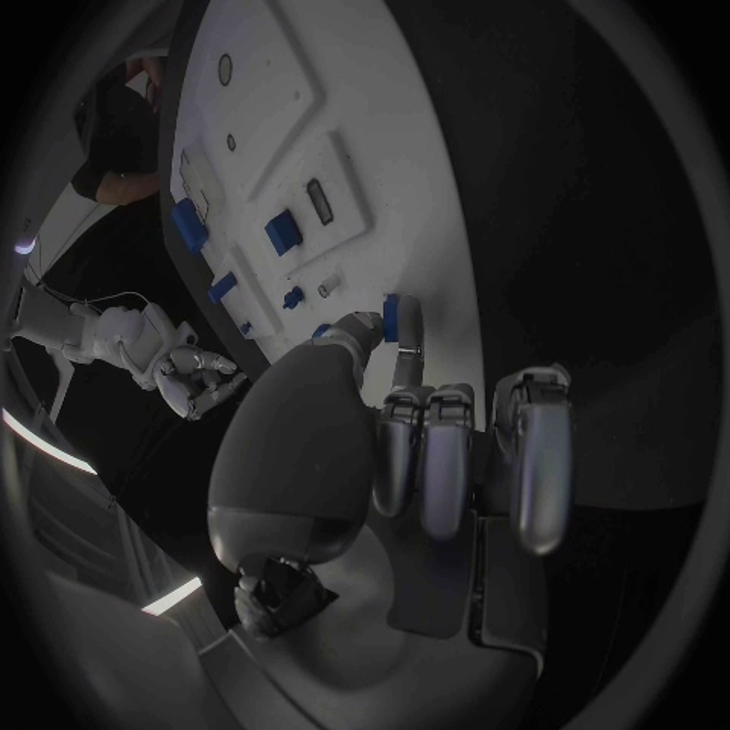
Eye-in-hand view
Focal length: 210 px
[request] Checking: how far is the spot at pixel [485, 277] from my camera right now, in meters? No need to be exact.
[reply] 0.10 m
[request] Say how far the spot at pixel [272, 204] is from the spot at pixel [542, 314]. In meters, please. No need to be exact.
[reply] 0.19 m
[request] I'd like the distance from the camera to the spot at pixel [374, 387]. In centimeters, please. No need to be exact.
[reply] 23 cm
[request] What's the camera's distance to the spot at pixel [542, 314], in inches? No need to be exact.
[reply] 4 in
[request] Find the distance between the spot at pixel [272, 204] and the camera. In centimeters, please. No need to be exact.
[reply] 13 cm
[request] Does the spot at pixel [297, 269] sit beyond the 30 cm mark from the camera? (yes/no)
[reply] No
